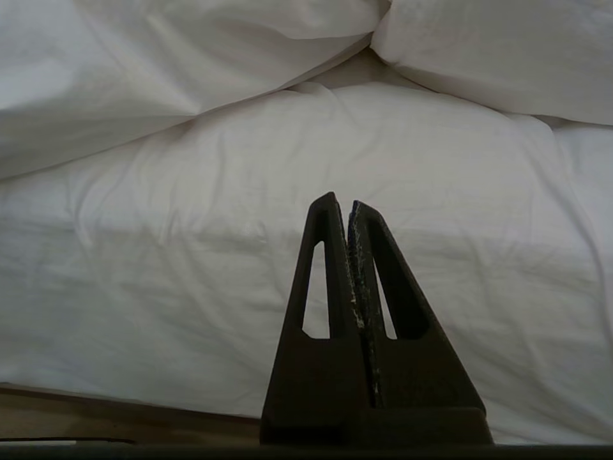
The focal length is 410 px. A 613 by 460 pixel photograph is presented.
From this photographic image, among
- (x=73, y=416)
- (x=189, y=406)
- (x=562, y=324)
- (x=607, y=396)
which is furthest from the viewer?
(x=73, y=416)

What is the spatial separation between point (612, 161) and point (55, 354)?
504 millimetres

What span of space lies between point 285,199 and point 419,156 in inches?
3.90

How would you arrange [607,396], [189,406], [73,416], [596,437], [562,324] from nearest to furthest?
[562,324]
[607,396]
[596,437]
[189,406]
[73,416]

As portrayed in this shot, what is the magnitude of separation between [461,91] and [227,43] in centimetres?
18.5

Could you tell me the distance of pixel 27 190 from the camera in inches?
12.28

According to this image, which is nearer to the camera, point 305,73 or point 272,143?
point 272,143

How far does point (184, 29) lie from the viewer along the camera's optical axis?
26.9 cm

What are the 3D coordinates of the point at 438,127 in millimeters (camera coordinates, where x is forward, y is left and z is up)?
(307, -99, 77)

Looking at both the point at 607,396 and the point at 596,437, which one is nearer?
the point at 607,396

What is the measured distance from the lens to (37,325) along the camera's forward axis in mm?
378

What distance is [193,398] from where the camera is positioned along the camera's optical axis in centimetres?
39.2

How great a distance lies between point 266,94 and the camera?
0.34m

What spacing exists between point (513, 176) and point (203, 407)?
34.0 cm

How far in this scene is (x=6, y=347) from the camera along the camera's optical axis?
405 millimetres

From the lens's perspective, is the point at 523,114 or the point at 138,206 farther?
the point at 523,114

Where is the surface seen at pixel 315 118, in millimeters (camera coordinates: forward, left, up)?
(320, -7, 86)

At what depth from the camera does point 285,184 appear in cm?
28.6

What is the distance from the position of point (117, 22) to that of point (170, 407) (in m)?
0.34

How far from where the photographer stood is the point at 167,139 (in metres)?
0.33

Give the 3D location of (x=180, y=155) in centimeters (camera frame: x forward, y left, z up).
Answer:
(31.3, 9.5, 5.6)

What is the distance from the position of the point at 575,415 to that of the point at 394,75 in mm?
314

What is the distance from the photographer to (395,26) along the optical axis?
11.46 inches
